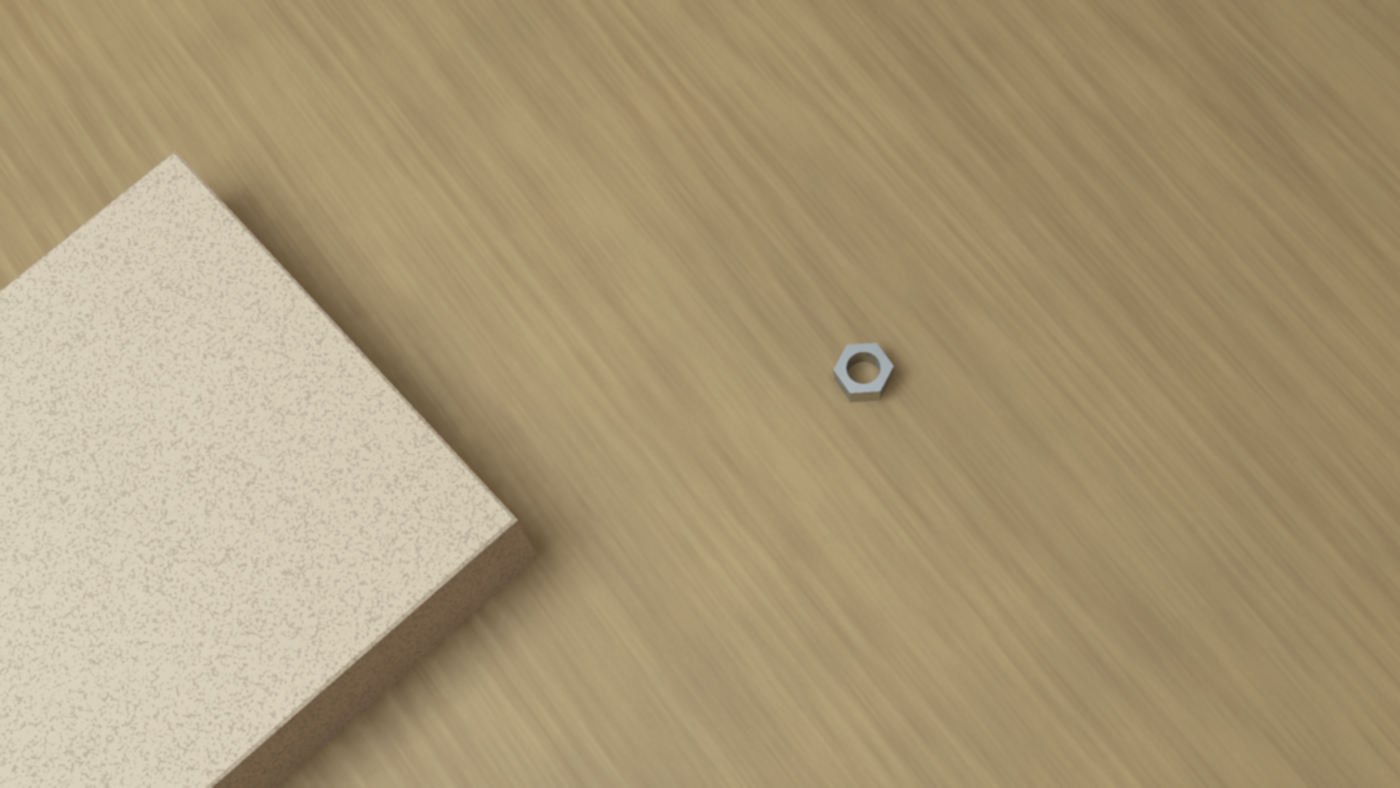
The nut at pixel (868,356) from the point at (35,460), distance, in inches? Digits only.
8.0
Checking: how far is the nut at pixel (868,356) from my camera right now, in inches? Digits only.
20.5
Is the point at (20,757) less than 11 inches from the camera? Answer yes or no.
no
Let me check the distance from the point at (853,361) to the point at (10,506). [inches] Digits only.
8.1
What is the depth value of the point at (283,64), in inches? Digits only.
22.4
